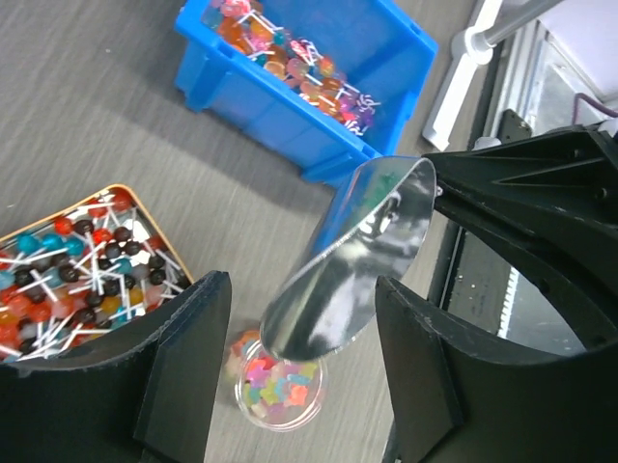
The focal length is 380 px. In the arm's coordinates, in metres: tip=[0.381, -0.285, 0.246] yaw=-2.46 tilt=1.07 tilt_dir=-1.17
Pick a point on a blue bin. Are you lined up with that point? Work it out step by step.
Blue bin: at (384, 53)
Spot straight below the gripper: (301, 279)
Error right in the image ≈ 0.171 m
Error up in the image ≈ 0.233 m
Image right, in the arm's axes = (cos(yaw), sin(yaw)) = (cos(-2.46), sin(-2.46)) = (-0.777, -0.630)
Image up, in the arm's axes = (-sin(yaw), cos(yaw)) = (0.630, -0.777)
Move = error right · image right + error up · image up = 0.171 · (-0.777, -0.630) + 0.233 · (0.630, -0.777) = (0.014, -0.289) m
Goal = tip + move = (0.381, -0.285) + (0.014, -0.289) = (0.395, -0.574) m
Distance to move = √(0.014² + (-0.289)²) = 0.289 m
Lined up (within 0.02 m)? 0.289 ≥ 0.02, so no
